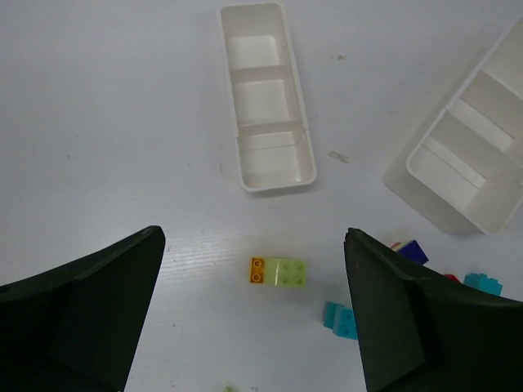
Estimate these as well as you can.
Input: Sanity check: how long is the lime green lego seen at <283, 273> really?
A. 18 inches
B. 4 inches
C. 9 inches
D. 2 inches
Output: D
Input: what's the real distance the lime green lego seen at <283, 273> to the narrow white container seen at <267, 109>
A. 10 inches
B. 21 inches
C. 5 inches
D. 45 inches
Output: A
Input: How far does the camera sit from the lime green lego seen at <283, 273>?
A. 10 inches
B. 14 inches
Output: B
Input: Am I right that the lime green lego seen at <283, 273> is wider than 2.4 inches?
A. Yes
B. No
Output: B
